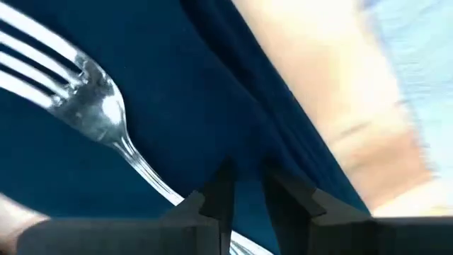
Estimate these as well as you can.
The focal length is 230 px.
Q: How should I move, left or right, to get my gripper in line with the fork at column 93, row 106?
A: Left
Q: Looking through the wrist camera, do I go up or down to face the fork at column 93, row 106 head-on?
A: Up
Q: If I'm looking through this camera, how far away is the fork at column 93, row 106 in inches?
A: 3.7 in
